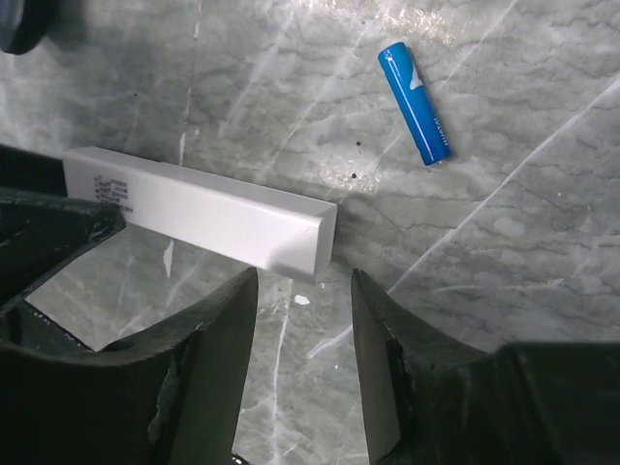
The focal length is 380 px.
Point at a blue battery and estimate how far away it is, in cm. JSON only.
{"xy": [397, 62], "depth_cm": 12.9}
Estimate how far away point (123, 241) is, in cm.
23.6
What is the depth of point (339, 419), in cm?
20.0
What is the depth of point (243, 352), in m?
0.12
